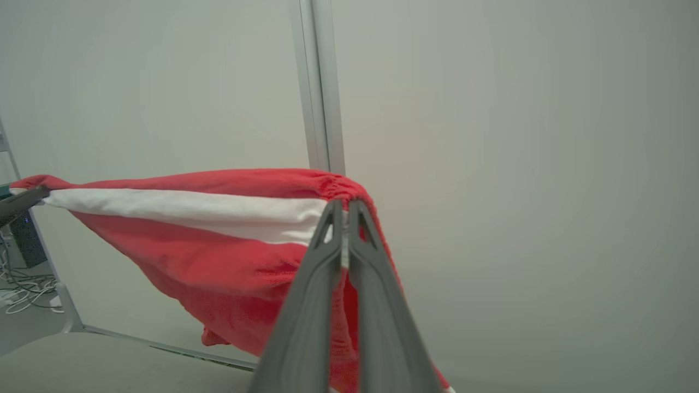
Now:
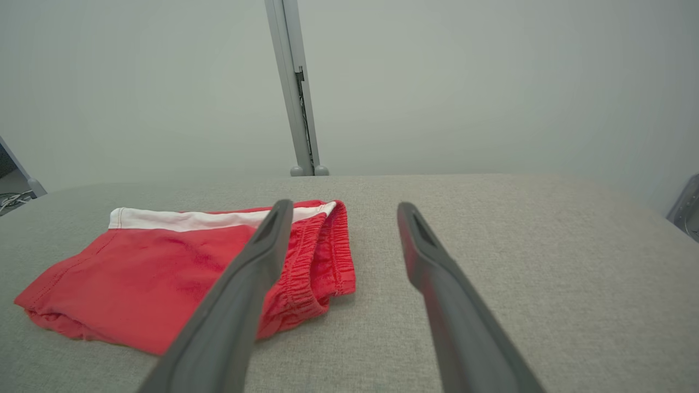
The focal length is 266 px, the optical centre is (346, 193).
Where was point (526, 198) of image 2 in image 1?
out of view
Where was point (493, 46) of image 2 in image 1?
[585, 223]
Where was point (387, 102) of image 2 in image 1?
[436, 272]
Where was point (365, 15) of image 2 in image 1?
[411, 177]
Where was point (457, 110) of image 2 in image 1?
[534, 293]
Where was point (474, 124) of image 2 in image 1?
[558, 313]
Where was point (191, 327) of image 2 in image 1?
on the gripper
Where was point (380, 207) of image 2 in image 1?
out of view
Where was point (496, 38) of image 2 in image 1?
[588, 214]
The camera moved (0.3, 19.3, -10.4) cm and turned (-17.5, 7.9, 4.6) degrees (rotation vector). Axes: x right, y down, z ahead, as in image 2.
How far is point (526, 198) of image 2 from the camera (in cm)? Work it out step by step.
Same point in image 1: out of view, so can't triangulate
Estimated depth ≈ 34.4 cm
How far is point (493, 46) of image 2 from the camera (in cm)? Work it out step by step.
Same point in image 1: (585, 223)
Lens distortion: too large to triangulate
Estimated depth ≈ 53.0 cm
